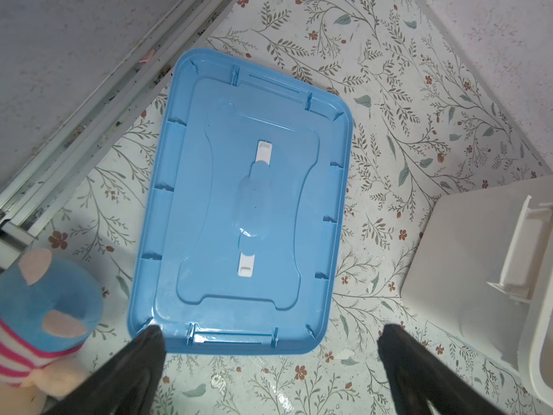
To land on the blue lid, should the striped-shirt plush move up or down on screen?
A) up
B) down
A
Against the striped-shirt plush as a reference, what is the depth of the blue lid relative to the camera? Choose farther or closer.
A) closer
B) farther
B
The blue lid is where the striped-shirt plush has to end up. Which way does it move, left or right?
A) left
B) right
B
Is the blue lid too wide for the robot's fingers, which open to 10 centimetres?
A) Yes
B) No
A
